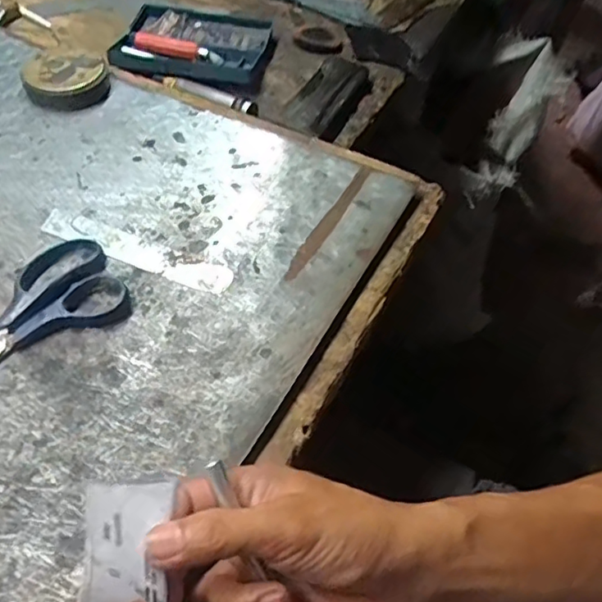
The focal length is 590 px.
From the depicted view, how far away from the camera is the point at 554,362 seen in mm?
1586

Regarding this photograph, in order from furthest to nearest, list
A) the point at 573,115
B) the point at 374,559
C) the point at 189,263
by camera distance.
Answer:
the point at 573,115, the point at 189,263, the point at 374,559

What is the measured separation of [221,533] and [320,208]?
284mm

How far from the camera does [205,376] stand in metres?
0.389

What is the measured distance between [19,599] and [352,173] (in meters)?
0.375

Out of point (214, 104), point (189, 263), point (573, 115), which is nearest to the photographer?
point (189, 263)

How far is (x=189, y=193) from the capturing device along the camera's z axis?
0.492 m

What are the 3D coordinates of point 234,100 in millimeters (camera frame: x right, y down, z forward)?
(-65, -193, 570)

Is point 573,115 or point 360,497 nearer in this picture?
point 360,497

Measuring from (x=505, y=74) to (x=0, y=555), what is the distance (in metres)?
1.017

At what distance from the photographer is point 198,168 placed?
1.668 ft

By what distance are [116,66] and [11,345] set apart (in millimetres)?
337

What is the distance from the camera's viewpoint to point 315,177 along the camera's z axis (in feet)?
1.644

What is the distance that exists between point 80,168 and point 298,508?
1.192 ft

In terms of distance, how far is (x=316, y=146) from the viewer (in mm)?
524

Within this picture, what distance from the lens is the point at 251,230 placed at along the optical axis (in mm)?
465

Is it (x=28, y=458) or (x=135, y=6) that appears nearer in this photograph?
(x=28, y=458)

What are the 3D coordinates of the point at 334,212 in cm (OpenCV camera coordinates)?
(2.7, -7.2, 47.7)

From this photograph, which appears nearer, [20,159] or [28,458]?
[28,458]

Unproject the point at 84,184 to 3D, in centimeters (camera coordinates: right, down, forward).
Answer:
(-18.1, -9.7, 49.3)

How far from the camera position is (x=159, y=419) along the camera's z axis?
0.370m

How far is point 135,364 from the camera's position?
0.393 m

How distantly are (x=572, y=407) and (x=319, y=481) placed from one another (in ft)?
4.906
